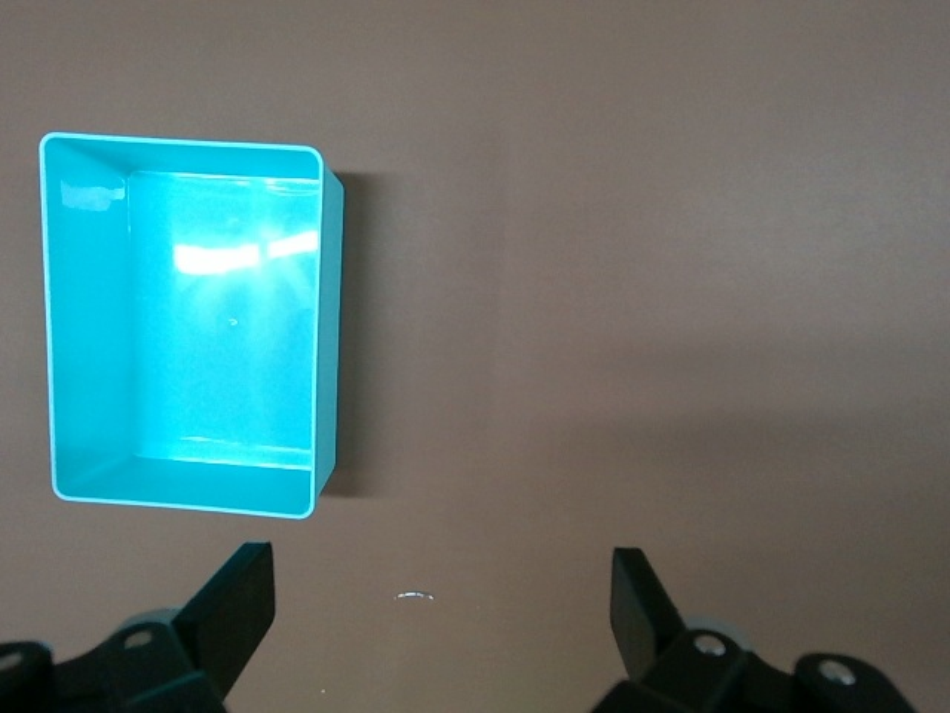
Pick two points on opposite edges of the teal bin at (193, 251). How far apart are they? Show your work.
Actual span ≈ 32.1 cm
Opposite edges: (181, 506), (192, 141)
Span in the image = √((192 − 181)² + (506 − 141)²) = 365 px
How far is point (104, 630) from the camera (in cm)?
64.2
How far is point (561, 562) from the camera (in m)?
0.616
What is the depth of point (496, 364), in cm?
58.9
